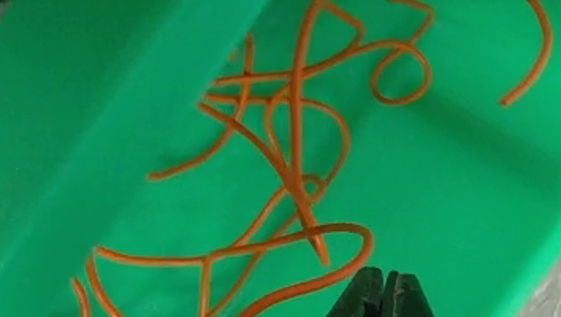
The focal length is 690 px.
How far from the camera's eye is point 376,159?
0.204 metres

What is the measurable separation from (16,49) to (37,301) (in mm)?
51

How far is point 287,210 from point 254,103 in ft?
0.126

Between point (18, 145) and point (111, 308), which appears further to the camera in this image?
point (111, 308)

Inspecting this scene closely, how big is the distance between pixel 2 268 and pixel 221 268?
118mm

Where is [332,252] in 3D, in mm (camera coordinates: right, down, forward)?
(15, 27, 200)

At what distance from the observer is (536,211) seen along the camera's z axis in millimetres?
163

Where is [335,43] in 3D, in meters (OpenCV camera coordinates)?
(0.016, -0.031, 0.192)

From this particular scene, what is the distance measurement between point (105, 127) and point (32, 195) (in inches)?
0.49

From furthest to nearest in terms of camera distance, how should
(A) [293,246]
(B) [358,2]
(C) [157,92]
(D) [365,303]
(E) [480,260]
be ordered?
(A) [293,246] > (B) [358,2] > (E) [480,260] > (D) [365,303] > (C) [157,92]

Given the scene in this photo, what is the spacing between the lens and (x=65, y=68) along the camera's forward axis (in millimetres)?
104

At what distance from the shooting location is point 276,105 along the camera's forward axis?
7.47 inches

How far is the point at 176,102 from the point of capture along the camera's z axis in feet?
0.306

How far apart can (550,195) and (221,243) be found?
0.095 metres

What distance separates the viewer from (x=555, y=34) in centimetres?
14.5

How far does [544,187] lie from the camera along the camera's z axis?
16.5 centimetres

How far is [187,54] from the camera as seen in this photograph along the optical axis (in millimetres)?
91

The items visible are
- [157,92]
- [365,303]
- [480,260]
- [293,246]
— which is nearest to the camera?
[157,92]

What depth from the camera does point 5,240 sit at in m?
0.092

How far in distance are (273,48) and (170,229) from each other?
0.056 metres

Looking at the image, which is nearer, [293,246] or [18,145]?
[18,145]

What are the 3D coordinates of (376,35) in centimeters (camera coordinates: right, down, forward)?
(2.8, -3.5, 19.6)

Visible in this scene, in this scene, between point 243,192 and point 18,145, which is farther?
point 243,192
